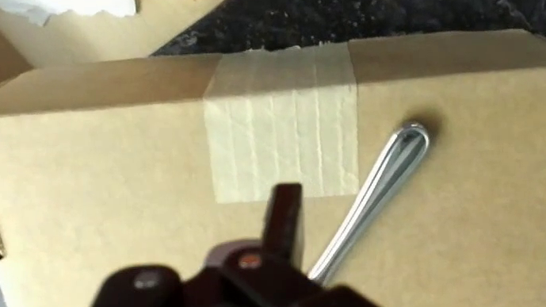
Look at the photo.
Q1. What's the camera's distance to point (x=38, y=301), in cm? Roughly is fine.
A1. 33

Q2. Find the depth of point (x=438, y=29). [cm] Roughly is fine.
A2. 35

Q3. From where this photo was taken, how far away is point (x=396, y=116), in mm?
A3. 290

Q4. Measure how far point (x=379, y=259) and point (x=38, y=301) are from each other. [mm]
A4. 185

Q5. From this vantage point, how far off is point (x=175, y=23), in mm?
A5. 513

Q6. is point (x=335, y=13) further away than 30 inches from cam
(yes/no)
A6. No

